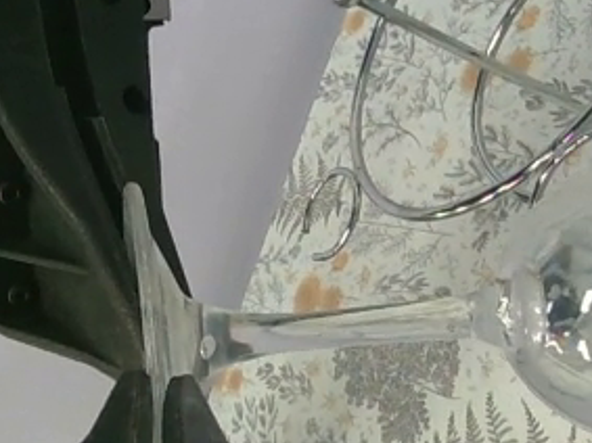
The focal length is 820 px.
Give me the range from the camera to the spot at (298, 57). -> 98.5 centimetres.
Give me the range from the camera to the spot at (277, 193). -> 100.6 centimetres.
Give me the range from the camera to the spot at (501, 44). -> 70.7 centimetres.
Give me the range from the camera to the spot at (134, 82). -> 22.4 centimetres.
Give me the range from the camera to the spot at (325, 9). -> 99.0 centimetres.
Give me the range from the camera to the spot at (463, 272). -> 66.6 centimetres.
